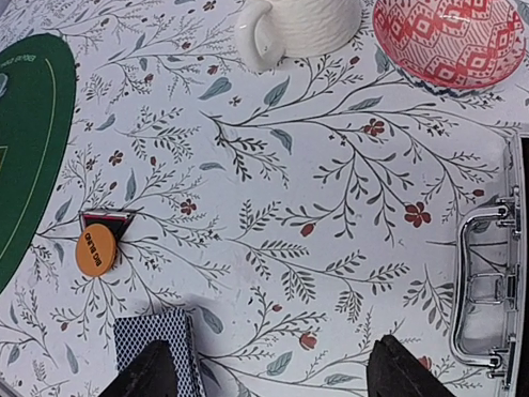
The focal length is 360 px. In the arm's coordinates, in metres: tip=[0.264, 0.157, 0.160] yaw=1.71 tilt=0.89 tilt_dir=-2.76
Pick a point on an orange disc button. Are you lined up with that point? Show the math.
Orange disc button: at (95, 252)
Spot straight below the gripper: (335, 332)
Error right in the picture: about -0.200 m
Error up in the picture: about 0.065 m
Picture right, in the arm's axes = (cos(yaw), sin(yaw)) = (cos(1.71), sin(1.71)) = (-0.139, 0.990)
Picture up, in the arm's axes = (-sin(yaw), cos(yaw)) = (-0.990, -0.139)
Move = error right * picture right + error up * picture up = -0.200 * (-0.139, 0.990) + 0.065 * (-0.990, -0.139) = (-0.037, -0.207) m
Goal = tip + move = (0.264, 0.157) + (-0.037, -0.207) = (0.227, -0.050) m
Distance to move = sqrt((-0.037)^2 + (-0.207)^2) = 0.210 m
Lined up (within 0.02 m)? 0.210 >= 0.02, so no
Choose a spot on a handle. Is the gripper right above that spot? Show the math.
Handle: at (257, 60)
Spot straight below the gripper: (335, 332)
Error right in the picture: about -0.039 m
Error up in the picture: about 0.204 m
Picture right, in the arm's axes = (cos(yaw), sin(yaw)) = (cos(1.71), sin(1.71)) = (-0.139, 0.990)
Picture up, in the arm's axes = (-sin(yaw), cos(yaw)) = (-0.990, -0.139)
Move = error right * picture right + error up * picture up = -0.039 * (-0.139, 0.990) + 0.204 * (-0.990, -0.139) = (-0.197, -0.067) m
Goal = tip + move = (0.264, 0.157) + (-0.197, -0.067) = (0.067, 0.090) m
Distance to move = sqrt((-0.197)^2 + (-0.067)^2) = 0.208 m
Lined up (within 0.02 m)? 0.208 >= 0.02, so no
